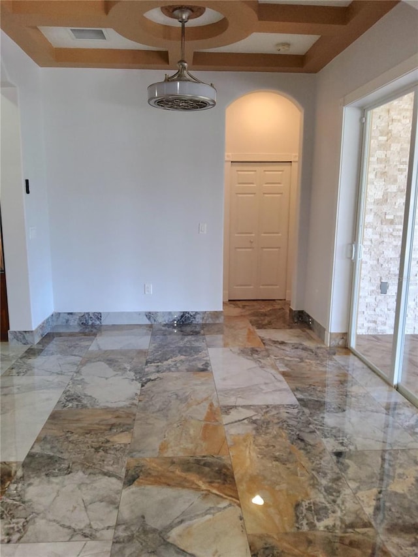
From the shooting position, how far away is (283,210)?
6016mm

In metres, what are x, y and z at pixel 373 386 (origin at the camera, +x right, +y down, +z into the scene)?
(1.32, 0.86, 3.30)

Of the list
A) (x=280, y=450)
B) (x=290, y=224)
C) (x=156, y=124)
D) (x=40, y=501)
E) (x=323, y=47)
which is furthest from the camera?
(x=290, y=224)

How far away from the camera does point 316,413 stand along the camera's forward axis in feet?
9.34

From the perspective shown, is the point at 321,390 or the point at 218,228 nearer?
the point at 321,390

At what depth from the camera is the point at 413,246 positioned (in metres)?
3.04

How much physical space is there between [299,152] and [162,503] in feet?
13.2

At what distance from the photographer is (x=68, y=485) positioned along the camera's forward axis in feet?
6.97

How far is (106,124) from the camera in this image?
4520 mm

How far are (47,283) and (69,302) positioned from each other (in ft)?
1.18

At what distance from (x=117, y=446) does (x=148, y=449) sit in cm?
19

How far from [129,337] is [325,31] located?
3.38 meters

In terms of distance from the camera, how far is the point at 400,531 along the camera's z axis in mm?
1837

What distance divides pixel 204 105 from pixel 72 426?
247cm

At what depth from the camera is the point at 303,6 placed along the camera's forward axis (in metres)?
3.13

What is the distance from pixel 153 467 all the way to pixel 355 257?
107 inches

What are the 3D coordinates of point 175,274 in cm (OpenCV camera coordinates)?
(-40, -5, 484)

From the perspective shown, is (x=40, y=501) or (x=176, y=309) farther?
(x=176, y=309)

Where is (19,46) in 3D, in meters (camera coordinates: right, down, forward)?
(-1.74, -2.13, 3.78)

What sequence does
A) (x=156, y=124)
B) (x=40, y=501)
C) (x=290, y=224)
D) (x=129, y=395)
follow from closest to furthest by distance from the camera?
(x=40, y=501) → (x=129, y=395) → (x=156, y=124) → (x=290, y=224)

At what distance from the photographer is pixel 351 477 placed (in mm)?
2188

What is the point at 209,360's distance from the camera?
382 centimetres
